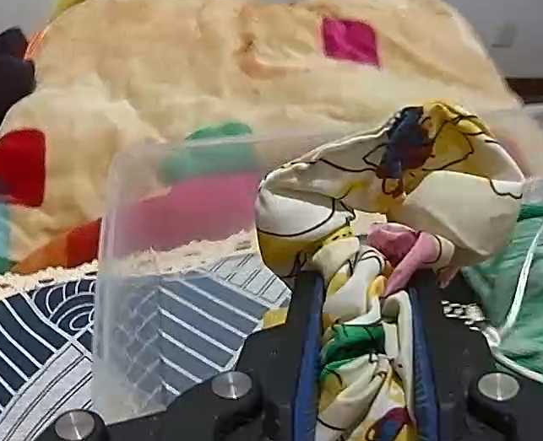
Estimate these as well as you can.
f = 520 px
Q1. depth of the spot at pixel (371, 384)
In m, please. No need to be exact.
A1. 0.10m.

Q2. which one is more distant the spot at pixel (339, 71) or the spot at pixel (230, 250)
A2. The spot at pixel (339, 71).

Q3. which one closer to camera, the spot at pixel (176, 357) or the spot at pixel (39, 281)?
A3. The spot at pixel (176, 357).

